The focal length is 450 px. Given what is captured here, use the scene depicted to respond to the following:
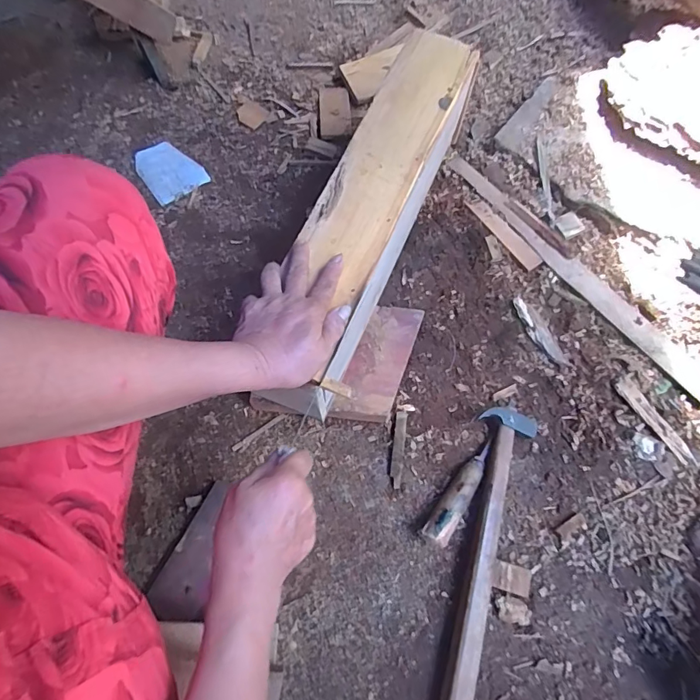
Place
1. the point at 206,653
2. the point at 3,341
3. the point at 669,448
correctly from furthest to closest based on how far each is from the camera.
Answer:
1. the point at 669,448
2. the point at 206,653
3. the point at 3,341

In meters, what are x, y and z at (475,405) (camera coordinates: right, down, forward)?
(0.177, 0.078, 0.633)

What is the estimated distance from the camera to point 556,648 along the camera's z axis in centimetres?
53.2

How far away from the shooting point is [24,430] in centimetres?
25.4

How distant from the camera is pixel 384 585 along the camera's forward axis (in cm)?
55.3

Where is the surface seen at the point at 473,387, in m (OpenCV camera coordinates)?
(0.177, 0.053, 0.643)

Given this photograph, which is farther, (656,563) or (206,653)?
(656,563)

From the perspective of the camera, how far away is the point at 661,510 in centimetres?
59.7

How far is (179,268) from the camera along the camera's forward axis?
2.251 feet

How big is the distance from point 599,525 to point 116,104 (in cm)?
103.0

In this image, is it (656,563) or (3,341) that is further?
(656,563)

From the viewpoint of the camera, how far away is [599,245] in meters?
0.733

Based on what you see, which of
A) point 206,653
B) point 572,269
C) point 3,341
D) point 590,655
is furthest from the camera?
point 572,269

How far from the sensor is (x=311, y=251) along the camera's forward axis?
0.465 m

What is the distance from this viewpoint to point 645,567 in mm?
568

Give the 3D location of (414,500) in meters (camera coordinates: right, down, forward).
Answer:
(0.084, 0.195, 0.585)

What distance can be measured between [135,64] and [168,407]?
82.2 cm

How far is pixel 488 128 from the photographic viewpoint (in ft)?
2.679

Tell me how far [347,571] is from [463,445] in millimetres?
220

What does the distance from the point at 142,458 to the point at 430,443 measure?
38.3 centimetres

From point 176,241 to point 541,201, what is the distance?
0.598m

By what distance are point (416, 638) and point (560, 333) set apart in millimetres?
462

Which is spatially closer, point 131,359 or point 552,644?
point 131,359
